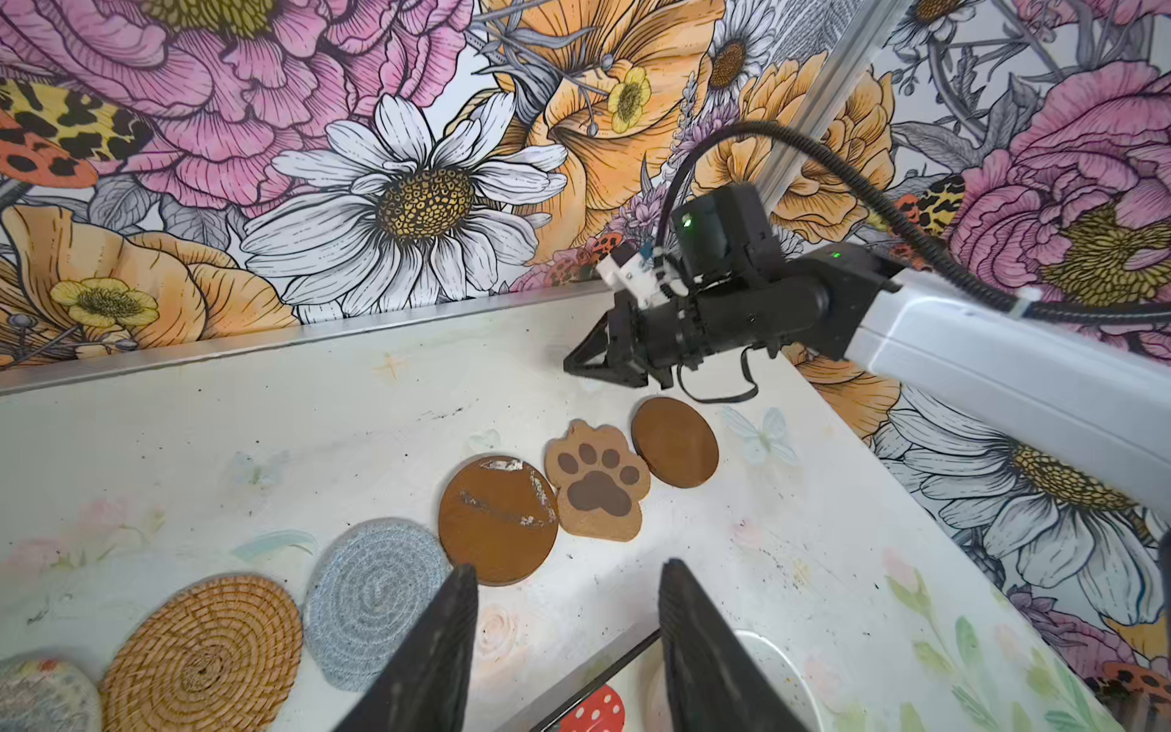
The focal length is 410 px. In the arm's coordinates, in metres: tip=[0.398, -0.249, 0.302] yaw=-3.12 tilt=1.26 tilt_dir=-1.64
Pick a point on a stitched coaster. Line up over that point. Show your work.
Stitched coaster: at (384, 568)
Going straight down, the gripper lands at: (458, 725)
Error right in the image ≈ -0.075 m
Error up in the image ≈ 0.089 m
Image right, in the arm's axes = (cos(yaw), sin(yaw)) = (cos(-3.12), sin(-3.12)) = (-1.000, -0.022)
Image up, in the arm's axes = (-sin(yaw), cos(yaw)) = (0.022, -1.000)
Move = error right × image right + error up × image up = -0.075 × (-1.000, -0.022) + 0.089 × (0.022, -1.000) = (0.077, -0.087) m
Target = tip + move = (0.398, -0.249) + (0.077, -0.087) = (0.475, -0.336) m
Length of the move = √(0.077² + (-0.087)²) = 0.116 m
Lined up to begin with (within 0.02 m)? 0.116 ≥ 0.02, so no
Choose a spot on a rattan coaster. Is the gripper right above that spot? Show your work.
Rattan coaster: at (205, 667)
Going straight down, the gripper lands at: (458, 725)
Error right in the image ≈ -0.169 m
Error up in the image ≈ 0.025 m
Image right, in the arm's axes = (cos(yaw), sin(yaw)) = (cos(-3.12), sin(-3.12)) = (-1.000, -0.022)
Image up, in the arm's axes = (-sin(yaw), cos(yaw)) = (0.022, -1.000)
Move = error right × image right + error up × image up = -0.169 × (-1.000, -0.022) + 0.025 × (0.022, -1.000) = (0.170, -0.021) m
Target = tip + move = (0.398, -0.249) + (0.170, -0.021) = (0.568, -0.270) m
Length of the move = √(0.170² + (-0.021)²) = 0.171 m
Lined up (within 0.02 m)? 0.171 ≥ 0.02, so no
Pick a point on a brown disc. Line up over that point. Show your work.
Brown disc: at (497, 507)
Going straight down, the gripper lands at: (458, 725)
Error right in the image ≈ 0.009 m
Error up in the image ≈ 0.144 m
Image right, in the arm's axes = (cos(yaw), sin(yaw)) = (cos(-3.12), sin(-3.12)) = (-1.000, -0.022)
Image up, in the arm's axes = (-sin(yaw), cos(yaw)) = (0.022, -1.000)
Move = error right × image right + error up × image up = 0.009 × (-1.000, -0.022) + 0.144 × (0.022, -1.000) = (-0.006, -0.144) m
Target = tip + move = (0.398, -0.249) + (-0.006, -0.144) = (0.392, -0.393) m
Length of the move = √((-0.006)² + (-0.144)²) = 0.144 m
Lined up to begin with (within 0.02 m)? 0.144 ≥ 0.02, so no
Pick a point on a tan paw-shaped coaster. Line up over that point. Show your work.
Tan paw-shaped coaster: at (599, 476)
Going straight down, the gripper lands at: (458, 725)
Error right in the image ≈ 0.113 m
Error up in the image ≈ 0.189 m
Image right, in the arm's axes = (cos(yaw), sin(yaw)) = (cos(-3.12), sin(-3.12)) = (-1.000, -0.022)
Image up, in the arm's axes = (-sin(yaw), cos(yaw)) = (0.022, -1.000)
Move = error right × image right + error up × image up = 0.113 × (-1.000, -0.022) + 0.189 × (0.022, -1.000) = (-0.109, -0.191) m
Target = tip + move = (0.398, -0.249) + (-0.109, -0.191) = (0.289, -0.440) m
Length of the move = √((-0.109)² + (-0.191)²) = 0.220 m
Lined up to begin with (within 0.02 m)? 0.220 ≥ 0.02, so no
